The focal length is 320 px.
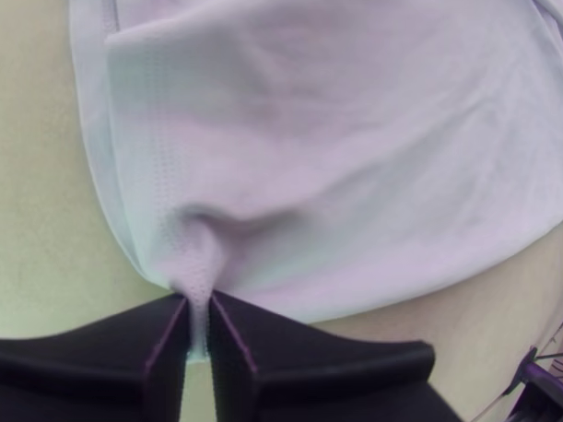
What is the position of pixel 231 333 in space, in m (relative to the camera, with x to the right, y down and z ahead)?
(-0.010, 0.026, 0.063)

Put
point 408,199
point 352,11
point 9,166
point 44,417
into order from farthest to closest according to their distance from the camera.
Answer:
1. point 408,199
2. point 352,11
3. point 9,166
4. point 44,417

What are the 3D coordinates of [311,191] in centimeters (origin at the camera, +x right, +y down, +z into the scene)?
(1.1, -0.7, 11.6)

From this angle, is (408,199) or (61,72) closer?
(61,72)

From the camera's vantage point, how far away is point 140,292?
0.339 ft

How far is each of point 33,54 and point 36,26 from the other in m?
0.012

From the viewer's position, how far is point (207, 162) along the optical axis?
0.100 m

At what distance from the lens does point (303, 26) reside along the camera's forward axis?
105mm

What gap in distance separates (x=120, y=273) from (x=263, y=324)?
6.2 centimetres

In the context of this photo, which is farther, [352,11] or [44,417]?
[352,11]

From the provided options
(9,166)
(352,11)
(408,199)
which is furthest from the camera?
(408,199)

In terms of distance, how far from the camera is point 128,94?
89mm

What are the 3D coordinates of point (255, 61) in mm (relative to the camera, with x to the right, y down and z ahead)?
(-7, -51, 101)

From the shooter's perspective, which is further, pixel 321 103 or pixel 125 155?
pixel 321 103

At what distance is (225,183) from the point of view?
0.103m

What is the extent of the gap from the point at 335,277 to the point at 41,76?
136 millimetres

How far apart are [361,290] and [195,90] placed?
104 millimetres

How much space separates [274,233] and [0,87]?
0.375 ft

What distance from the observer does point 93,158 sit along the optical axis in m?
0.090

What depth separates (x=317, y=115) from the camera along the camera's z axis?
0.379 ft

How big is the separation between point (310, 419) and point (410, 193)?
0.118 meters

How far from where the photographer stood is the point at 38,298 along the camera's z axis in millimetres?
89

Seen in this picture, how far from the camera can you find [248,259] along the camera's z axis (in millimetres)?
113
